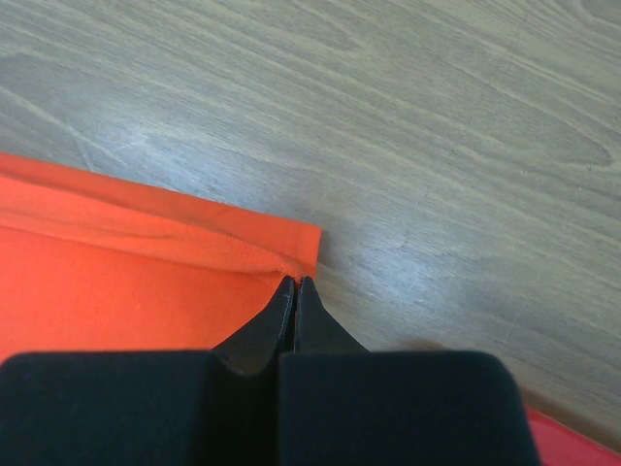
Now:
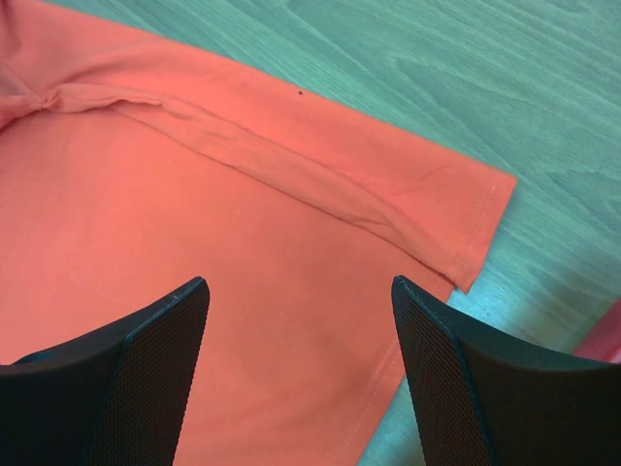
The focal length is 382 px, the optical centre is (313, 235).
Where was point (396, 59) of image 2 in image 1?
[147, 135]
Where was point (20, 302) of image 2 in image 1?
out of view
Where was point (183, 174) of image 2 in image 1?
out of view
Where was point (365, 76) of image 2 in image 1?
[112, 162]
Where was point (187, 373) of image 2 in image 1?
on the gripper
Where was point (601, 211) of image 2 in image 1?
[414, 291]
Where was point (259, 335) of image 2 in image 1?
out of view
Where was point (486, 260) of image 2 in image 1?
hidden
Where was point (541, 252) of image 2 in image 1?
hidden
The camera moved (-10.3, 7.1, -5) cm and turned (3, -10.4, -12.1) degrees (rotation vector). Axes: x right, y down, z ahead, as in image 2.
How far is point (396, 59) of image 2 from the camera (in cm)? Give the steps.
Same point in image 1: (147, 135)
Lens distortion: small
Corrected for the turn = (147, 135) rotated by (-3, 10.4, 12.1) degrees = (246, 137)
Shift in x = 246 - 396 = -150 px
Pixels from centre = 246 - 313 = -67 px
Depth = (focal length × move right - pixels from centre × move ahead) / shift = (382 × (-10.3) - (-67) × (-5)) / (-150) = (-3934.6 - 335) / (-150) = -4269.6 / (-150) = 28.5 cm
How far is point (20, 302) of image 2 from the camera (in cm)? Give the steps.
Same point in image 1: out of view, so can't triangulate
Depth by eye ≈ 32.7 cm
